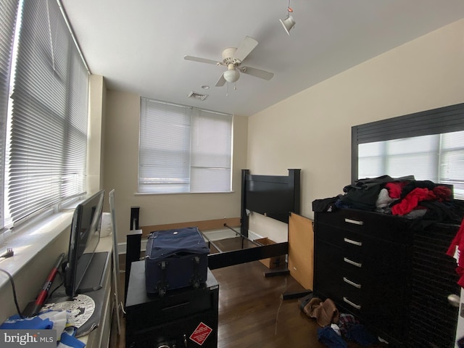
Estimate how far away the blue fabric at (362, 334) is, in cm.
158.4
